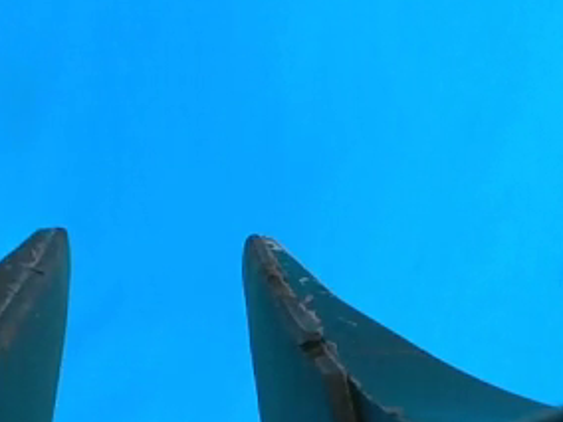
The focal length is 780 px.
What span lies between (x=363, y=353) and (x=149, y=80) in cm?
21.2

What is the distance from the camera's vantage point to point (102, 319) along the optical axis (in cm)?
28.8

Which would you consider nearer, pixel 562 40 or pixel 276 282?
pixel 276 282

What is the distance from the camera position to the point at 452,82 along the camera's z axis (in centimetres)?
35.4

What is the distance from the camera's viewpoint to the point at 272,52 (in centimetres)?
31.0

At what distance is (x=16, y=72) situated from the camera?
0.262m

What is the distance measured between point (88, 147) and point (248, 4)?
0.086 metres

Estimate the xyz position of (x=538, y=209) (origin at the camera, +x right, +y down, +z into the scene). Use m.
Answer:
(0.119, -0.002, 0.384)

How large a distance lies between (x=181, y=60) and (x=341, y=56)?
72 mm

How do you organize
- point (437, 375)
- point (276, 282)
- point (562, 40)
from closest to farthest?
point (437, 375) < point (276, 282) < point (562, 40)

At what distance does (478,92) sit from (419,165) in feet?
0.150

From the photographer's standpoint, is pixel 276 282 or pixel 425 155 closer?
pixel 276 282

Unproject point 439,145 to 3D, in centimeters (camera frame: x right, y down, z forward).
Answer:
(6.8, -2.9, 35.3)

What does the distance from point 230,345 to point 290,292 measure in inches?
8.05

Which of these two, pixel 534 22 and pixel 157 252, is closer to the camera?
pixel 157 252

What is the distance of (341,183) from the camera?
33.1 cm

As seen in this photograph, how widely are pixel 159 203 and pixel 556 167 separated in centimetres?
19.9

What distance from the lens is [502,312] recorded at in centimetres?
38.0

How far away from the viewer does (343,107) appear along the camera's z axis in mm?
328

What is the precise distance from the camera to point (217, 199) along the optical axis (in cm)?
30.5

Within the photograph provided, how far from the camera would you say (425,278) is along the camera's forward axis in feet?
1.171

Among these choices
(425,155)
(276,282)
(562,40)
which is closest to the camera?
(276,282)

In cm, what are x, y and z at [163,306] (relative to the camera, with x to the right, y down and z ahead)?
(-4.6, 3.7, 29.9)
